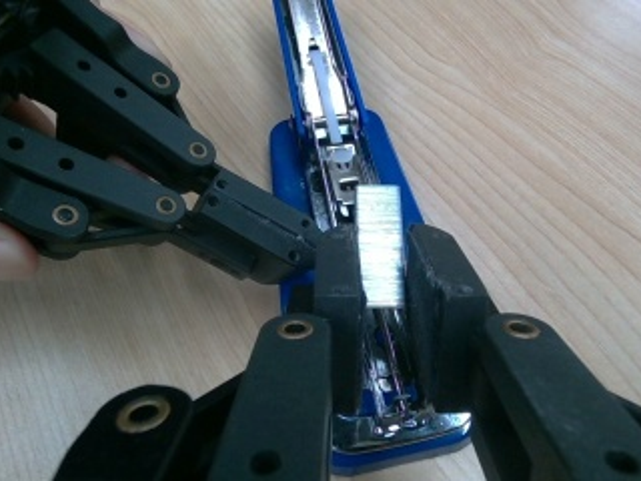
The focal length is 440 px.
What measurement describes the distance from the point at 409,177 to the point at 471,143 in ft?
0.11

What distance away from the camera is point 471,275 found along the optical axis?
75mm

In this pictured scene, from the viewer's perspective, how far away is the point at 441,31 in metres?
0.23

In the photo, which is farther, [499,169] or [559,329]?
[499,169]

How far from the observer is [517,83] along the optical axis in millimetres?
204

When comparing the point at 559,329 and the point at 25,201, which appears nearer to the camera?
the point at 25,201

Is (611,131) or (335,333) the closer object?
(335,333)

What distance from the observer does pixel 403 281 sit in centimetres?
9.5

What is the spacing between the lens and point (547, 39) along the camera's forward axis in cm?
21.9

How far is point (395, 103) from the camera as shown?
0.661 ft

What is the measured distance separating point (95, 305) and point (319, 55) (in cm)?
12.5

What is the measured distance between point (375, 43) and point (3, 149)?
180mm

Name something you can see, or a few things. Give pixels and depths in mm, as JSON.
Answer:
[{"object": "stapler", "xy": [323, 101], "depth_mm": 159}]

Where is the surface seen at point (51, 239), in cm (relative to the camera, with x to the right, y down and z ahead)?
(-6.0, 0.0, 10.0)

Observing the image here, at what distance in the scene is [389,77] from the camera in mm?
210

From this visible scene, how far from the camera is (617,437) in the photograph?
0.05 m

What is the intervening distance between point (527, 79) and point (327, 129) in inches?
4.63

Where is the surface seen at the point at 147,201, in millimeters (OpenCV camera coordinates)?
(-42, -10, 110)
